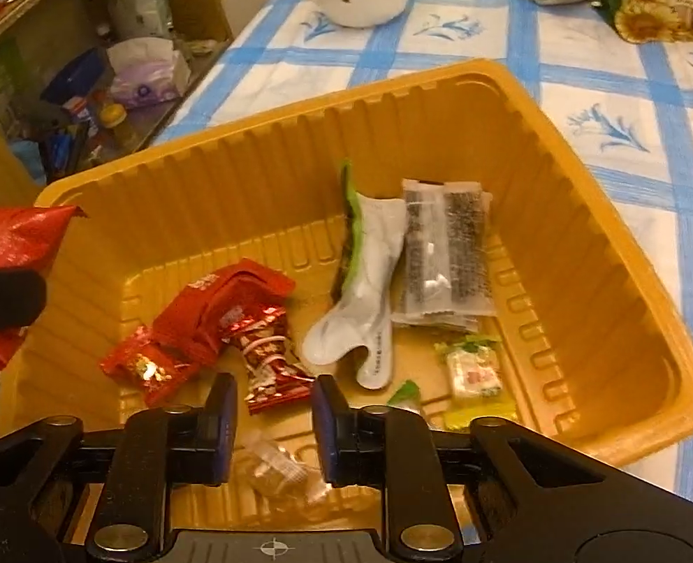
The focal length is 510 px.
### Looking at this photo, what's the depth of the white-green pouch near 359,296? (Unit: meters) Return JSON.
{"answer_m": 0.238}

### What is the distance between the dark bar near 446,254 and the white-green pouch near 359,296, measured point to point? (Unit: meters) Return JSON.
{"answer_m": 0.048}

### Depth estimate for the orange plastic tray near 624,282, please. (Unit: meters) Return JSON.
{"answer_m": 0.184}

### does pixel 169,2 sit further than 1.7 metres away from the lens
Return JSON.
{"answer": false}

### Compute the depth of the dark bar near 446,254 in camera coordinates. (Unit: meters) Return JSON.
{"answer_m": 0.248}

